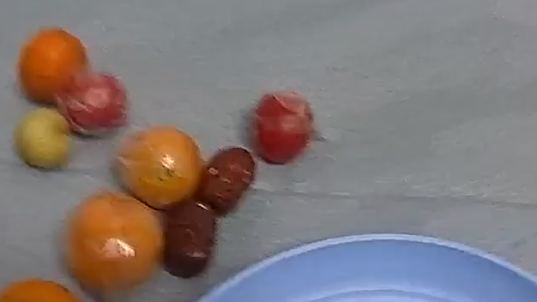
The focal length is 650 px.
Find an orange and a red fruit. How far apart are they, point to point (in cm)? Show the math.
Orange: pixel (52, 55), depth ≈ 31.0 cm
Red fruit: pixel (281, 125), depth ≈ 30.2 cm
Gap across the image ≈ 11.8 cm
Depth gap = 31.0 − 30.2 = 0.8 cm
Distance = √(gap across the image² + depth gap²) = √(11.8² + 0.8²) = 11.8 cm
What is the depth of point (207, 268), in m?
0.275
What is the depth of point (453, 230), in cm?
28.5
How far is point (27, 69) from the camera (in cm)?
31.3
